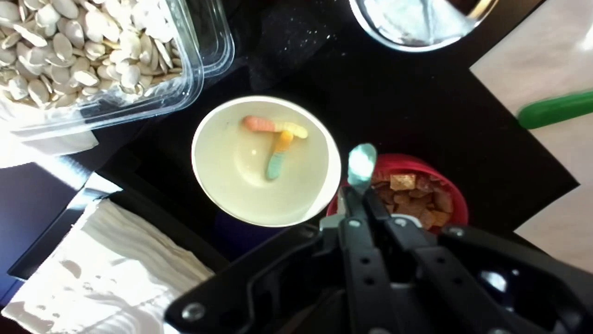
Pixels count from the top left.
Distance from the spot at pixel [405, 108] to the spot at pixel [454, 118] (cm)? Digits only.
4.2
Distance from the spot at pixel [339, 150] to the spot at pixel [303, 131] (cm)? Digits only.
5.0
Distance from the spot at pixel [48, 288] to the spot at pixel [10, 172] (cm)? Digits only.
13.8
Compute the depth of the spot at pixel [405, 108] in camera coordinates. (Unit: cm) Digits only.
28.9
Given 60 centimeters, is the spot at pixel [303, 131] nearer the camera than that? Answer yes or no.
Yes.
